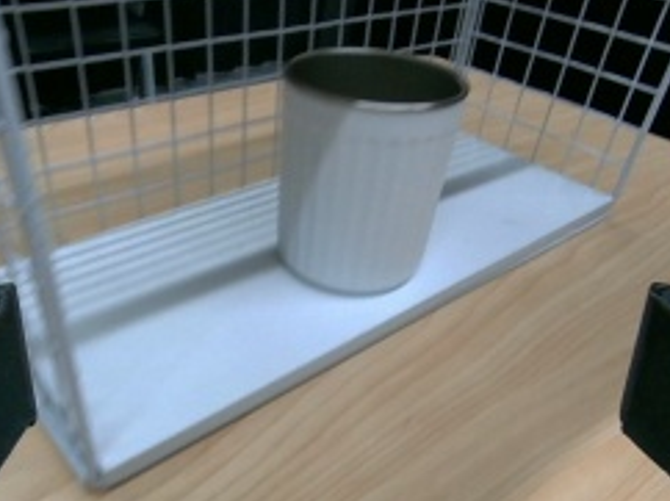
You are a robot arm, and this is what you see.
The distance between the lens and the metal cup is 25.8 centimetres.
The actual length of the metal cup is close to 13.3 centimetres.
The metal cup is roughly 7.6 centimetres across.
